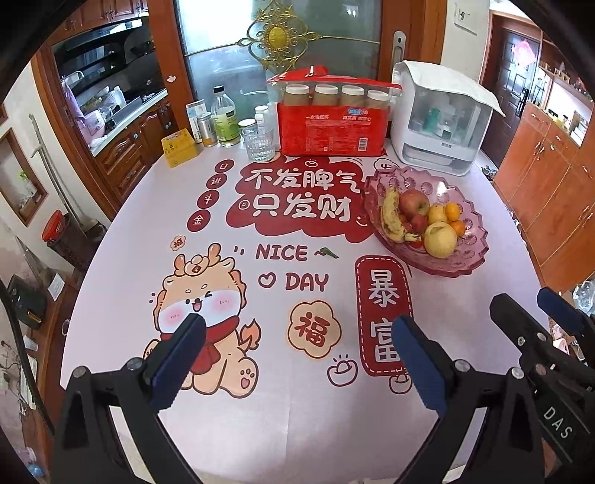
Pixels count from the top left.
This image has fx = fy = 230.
[INFO] distance from camera to the surface at (327, 276): 38.2 cm
[INFO] camera depth of the surface at (318, 215): 46.1 cm
[INFO] direct distance the surface at (424, 364)–the surface at (327, 276): 30.9 cm
[INFO] more distant of the surface at (424, 364) / the surface at (140, 275): The surface at (140, 275)
